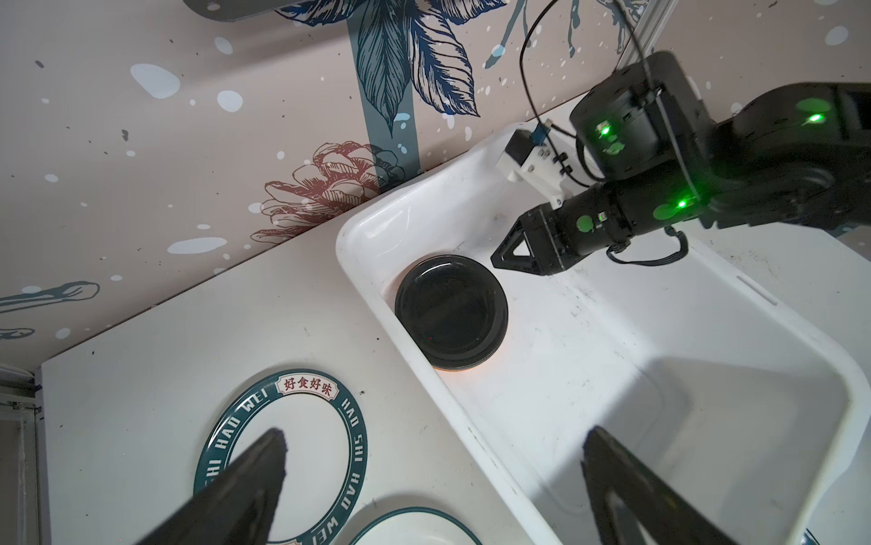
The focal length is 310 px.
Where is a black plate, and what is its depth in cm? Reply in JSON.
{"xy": [452, 303], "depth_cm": 42.0}
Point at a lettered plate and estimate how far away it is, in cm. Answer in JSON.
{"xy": [300, 402], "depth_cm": 37.5}
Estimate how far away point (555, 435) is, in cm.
36.5
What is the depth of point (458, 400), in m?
0.381
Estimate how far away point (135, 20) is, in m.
0.259
